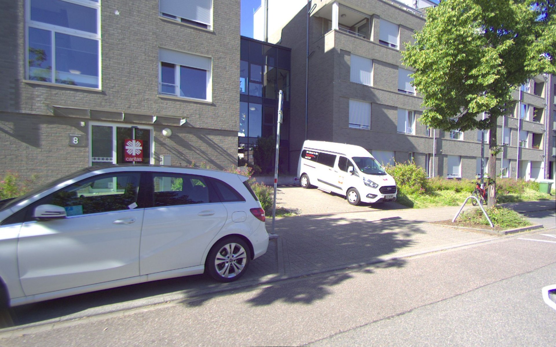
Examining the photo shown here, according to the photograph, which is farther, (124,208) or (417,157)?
(417,157)

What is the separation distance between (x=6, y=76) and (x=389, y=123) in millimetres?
19986

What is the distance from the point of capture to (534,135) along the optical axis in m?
33.7

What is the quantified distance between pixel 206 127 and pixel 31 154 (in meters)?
5.75

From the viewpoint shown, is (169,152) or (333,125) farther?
(333,125)

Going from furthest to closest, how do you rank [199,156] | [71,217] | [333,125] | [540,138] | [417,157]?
[540,138] → [417,157] → [333,125] → [199,156] → [71,217]

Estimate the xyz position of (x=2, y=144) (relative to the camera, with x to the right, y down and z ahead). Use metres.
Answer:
(-8.51, -0.91, 8.73)

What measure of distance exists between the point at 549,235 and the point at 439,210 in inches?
150

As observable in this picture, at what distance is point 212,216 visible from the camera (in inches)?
149

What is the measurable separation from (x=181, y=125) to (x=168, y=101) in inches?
38.1

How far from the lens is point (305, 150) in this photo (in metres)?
14.4

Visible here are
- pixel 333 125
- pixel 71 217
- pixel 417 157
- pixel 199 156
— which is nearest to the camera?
pixel 71 217

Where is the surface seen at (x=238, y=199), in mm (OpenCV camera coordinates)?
(-598, 328, 4132)

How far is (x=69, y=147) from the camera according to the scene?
9.57 metres

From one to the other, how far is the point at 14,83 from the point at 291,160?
1586cm

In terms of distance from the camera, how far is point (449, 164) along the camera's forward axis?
24596 millimetres

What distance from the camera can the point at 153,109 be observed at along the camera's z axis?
1077 centimetres

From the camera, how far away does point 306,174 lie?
14063mm

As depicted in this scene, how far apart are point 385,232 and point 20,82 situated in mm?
11617

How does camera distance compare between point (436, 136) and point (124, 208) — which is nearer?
point (124, 208)

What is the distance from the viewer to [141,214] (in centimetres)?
334

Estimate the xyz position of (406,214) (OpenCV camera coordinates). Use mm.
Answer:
(4346, 1289, 9837)

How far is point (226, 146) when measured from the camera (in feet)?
40.4
